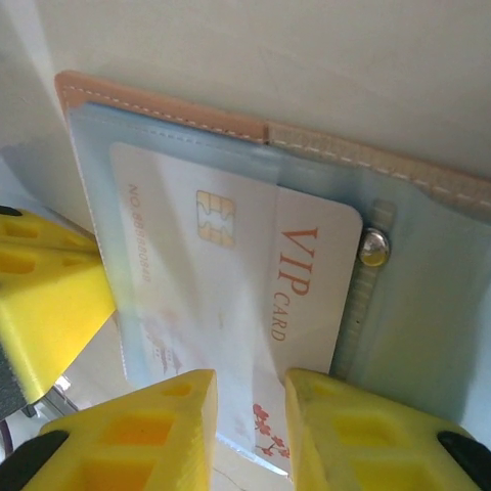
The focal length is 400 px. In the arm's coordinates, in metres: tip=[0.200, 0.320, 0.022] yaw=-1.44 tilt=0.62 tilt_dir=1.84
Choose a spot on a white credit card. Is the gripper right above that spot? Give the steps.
White credit card: pixel (229, 286)
Where the gripper would land: (262, 378)
Gap right in the image ≈ -0.009 m
Gap up in the image ≈ 0.023 m
Image right, in the arm's axes = (cos(yaw), sin(yaw)) = (cos(-1.44), sin(-1.44)) = (0.130, -0.991)
Image up, in the arm's axes = (-sin(yaw), cos(yaw)) = (0.991, 0.130)
Move = gap right × image right + gap up × image up = -0.009 × (0.130, -0.991) + 0.023 × (0.991, 0.130) = (0.022, 0.012) m
New position = tip + move = (0.200, 0.320) + (0.022, 0.012) = (0.222, 0.332) m
Distance to move = √(0.022² + 0.012²) = 0.025 m
Lined up (within 0.02 m)? 0.025 ≥ 0.02, so no
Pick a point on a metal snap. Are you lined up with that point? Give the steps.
Metal snap: pixel (372, 246)
Where the gripper would land: (262, 378)
Gap right in the image ≈ 0.019 m
Gap up in the image ≈ 0.043 m
Image right, in the arm's axes = (cos(yaw), sin(yaw)) = (cos(-1.44), sin(-1.44)) = (0.130, -0.991)
Image up, in the arm's axes = (-sin(yaw), cos(yaw)) = (0.991, 0.130)
Move = gap right × image right + gap up × image up = 0.019 × (0.130, -0.991) + 0.043 × (0.991, 0.130) = (0.045, -0.013) m
New position = tip + move = (0.200, 0.320) + (0.045, -0.013) = (0.245, 0.307) m
Distance to move = √(0.045² + (-0.013)²) = 0.047 m
Lined up (within 0.02 m)? 0.047 ≥ 0.02, so no
